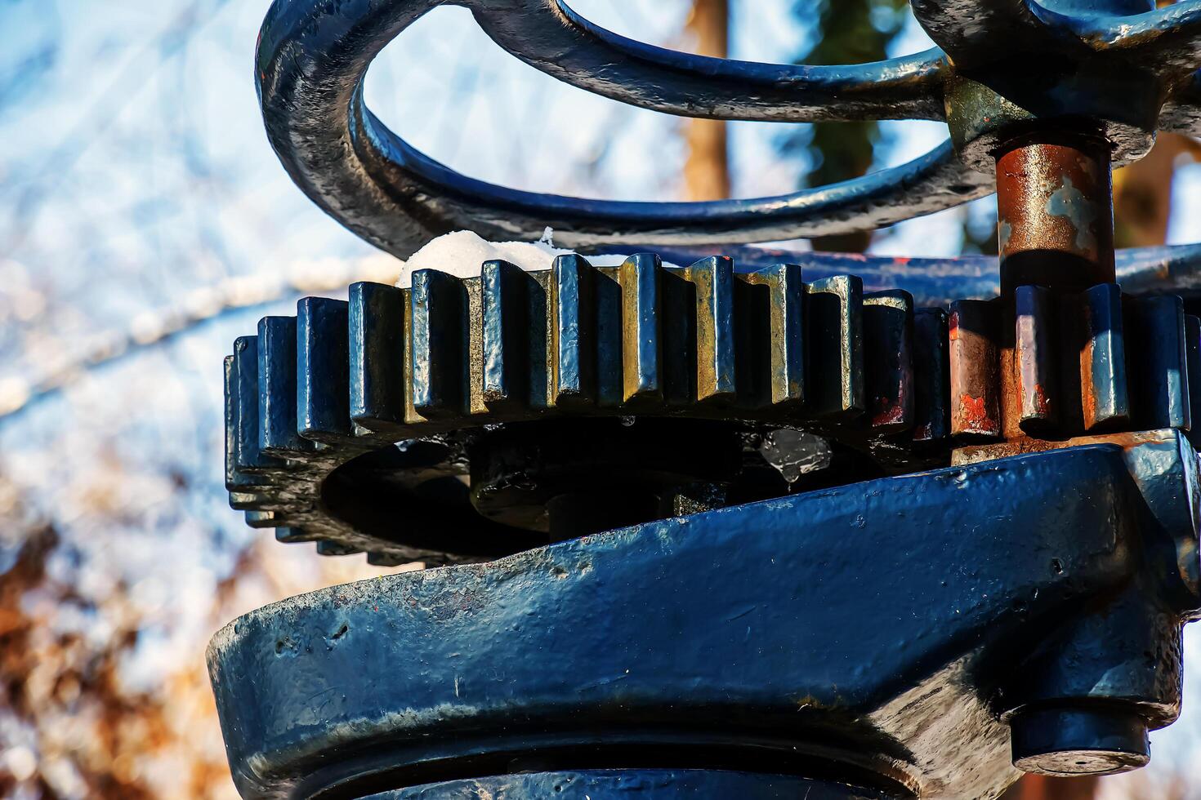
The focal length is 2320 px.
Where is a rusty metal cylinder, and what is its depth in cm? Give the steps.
Position in the image: (1055, 212)
Edge pixels: (1055, 135), (1055, 288)
Apparent size = 288 - 135 = 153 px
Physical size ≈ 5.3 cm
Depth = focal length · physical size / apparent size = 2320 · 5.3 / 153 = 80.4 cm
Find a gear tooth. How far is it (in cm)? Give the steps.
Position in the image: (641, 330)
Edge pixels: (639, 253), (643, 404)
Apparent size = √((643 - 639)² + (404 - 253)²) = 151 px
Physical size ≈ 5.1 cm
Depth = focal length · physical size / apparent size = 2320 · 5.1 / 151 = 78.4 cm
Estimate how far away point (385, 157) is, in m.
0.915
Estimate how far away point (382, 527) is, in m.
0.948
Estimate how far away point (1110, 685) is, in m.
0.731
